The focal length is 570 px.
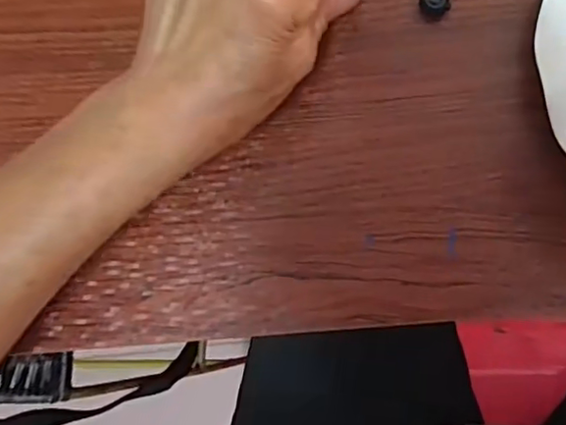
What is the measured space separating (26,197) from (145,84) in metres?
0.058

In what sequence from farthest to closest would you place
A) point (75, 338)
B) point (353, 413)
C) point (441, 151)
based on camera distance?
point (353, 413) → point (75, 338) → point (441, 151)

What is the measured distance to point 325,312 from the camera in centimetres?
29.0

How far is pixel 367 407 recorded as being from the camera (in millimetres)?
427

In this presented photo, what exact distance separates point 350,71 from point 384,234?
8.5cm

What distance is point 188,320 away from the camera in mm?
299

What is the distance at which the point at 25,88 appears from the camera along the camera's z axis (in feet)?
1.051

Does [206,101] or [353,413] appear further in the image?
[353,413]

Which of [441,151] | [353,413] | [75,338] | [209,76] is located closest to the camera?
[209,76]

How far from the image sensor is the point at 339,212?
0.286 m

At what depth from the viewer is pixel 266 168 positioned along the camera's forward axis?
0.295 meters

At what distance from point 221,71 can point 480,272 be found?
0.498 ft

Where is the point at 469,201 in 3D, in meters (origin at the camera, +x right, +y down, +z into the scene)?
(0.091, -0.005, 0.271)

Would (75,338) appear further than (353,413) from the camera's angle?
No

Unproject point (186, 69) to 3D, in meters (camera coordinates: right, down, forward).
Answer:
(-0.035, -0.056, 0.227)

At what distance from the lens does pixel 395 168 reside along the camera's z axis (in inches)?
11.06

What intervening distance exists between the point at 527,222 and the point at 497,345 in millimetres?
278

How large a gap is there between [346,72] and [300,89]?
0.083 feet

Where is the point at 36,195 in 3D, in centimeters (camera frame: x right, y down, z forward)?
(-8.6, -0.9, 24.1)

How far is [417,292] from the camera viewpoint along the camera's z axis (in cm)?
27.8

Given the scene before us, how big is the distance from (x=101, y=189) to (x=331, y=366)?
248 mm

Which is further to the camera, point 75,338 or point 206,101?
point 75,338

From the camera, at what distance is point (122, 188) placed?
237 millimetres
